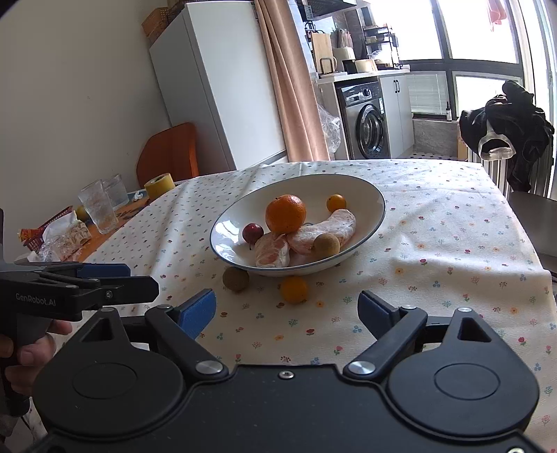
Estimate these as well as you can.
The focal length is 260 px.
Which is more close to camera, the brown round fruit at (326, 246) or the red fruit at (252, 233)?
The brown round fruit.

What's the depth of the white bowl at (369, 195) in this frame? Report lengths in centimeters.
29.8 centimeters.

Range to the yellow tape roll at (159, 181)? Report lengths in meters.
0.612 meters.

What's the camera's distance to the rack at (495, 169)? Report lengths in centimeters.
84.3 centimeters.

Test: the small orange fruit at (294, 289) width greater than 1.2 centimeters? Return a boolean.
True

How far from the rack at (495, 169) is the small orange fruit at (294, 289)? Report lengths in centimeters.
114.8 centimeters.

